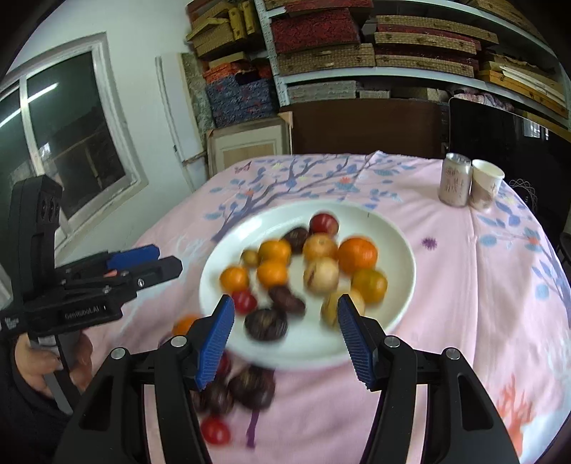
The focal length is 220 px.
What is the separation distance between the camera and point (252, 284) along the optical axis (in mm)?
271

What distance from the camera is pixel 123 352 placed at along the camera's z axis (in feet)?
0.197

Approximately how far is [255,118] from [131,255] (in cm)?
134.8

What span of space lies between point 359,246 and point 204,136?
156.9 cm

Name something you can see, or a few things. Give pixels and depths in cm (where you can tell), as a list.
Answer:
- paper cup [486, 189]
- can [456, 186]: 30.4 cm

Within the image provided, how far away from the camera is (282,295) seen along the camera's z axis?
20.7cm

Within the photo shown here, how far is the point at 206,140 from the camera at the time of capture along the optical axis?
139.4 centimetres

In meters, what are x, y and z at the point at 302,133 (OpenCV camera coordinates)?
(0.090, -0.626, 1.145)

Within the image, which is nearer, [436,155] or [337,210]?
[337,210]

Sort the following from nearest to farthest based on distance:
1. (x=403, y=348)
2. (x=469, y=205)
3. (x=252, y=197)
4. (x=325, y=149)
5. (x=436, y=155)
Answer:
(x=403, y=348)
(x=469, y=205)
(x=252, y=197)
(x=436, y=155)
(x=325, y=149)

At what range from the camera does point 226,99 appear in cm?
128.1

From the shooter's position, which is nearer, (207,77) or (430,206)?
(430,206)

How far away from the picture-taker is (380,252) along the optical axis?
0.260 m

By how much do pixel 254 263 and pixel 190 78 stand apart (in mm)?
1601

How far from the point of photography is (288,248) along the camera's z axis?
277 mm

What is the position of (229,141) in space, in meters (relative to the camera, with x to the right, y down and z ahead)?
(-0.380, -0.675, 1.314)

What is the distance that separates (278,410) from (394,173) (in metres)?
0.505

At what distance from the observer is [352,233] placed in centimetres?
30.6
